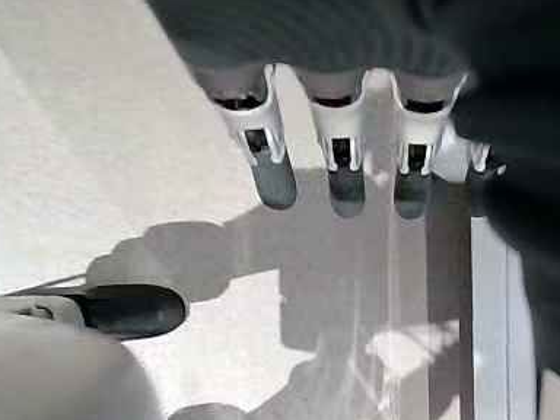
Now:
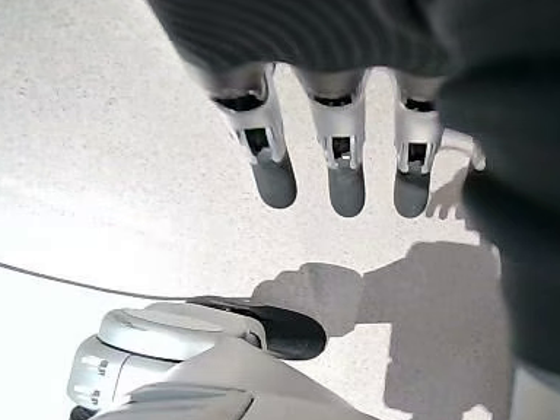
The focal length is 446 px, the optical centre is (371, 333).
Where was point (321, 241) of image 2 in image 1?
[138, 196]
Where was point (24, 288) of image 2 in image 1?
out of view
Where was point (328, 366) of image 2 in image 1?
[201, 330]
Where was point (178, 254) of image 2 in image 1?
out of view
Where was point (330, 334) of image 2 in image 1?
[189, 298]
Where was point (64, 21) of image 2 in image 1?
out of view
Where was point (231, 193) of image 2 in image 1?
[4, 169]
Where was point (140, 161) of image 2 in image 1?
out of view
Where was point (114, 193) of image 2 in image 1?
out of view
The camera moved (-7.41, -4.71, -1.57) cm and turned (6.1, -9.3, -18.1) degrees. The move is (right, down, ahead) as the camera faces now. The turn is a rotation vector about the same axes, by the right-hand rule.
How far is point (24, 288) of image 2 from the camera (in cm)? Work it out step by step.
In image 1: out of view, so can't triangulate
Estimated depth ≈ 59.6 cm
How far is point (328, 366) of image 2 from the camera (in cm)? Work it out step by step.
In image 1: (201, 330)
Lens distortion: small
Corrected for the turn = (201, 330) rotated by (-6.1, 9.3, 18.1) degrees = (280, 337)
Shift in x = 280 - 328 = -48 px
Pixels from centre = 280 - 371 = -91 px
Depth = (focal length * move right - pixels from centre * move ahead) / shift = (446 * (-7.41) - (-91) * (-1.57)) / (-48) = (-3304.86 - 142.87) / (-48) = -3447.73 / (-48) = 71.8 cm
